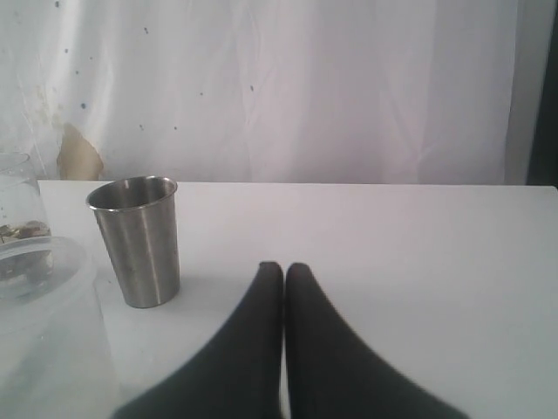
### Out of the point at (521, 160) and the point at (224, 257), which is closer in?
The point at (224, 257)

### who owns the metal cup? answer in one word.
unknown

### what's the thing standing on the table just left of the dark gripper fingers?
it's a shiny metal cup.

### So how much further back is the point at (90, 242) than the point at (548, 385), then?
11.4 inches

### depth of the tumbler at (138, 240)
15.1 inches

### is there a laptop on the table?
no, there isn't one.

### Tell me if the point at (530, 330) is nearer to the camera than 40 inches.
Yes

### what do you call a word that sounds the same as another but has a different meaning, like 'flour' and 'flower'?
it's called a homophone.

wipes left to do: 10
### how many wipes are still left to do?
there are 10 wipes left to do.

